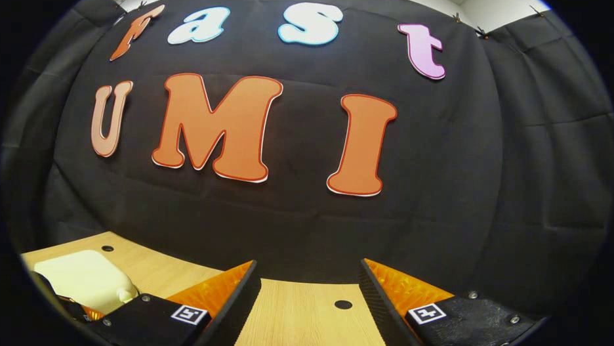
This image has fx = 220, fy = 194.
At which pixel can you see the table, and how far away, in m? -> x=305, y=338, 0.37 meters
Point to the black cloth wall. -> x=292, y=223
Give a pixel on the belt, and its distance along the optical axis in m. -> belt not visible
How far off is point x=326, y=282 from whoever took this picture? Roughly is fine. -> about 0.64 meters
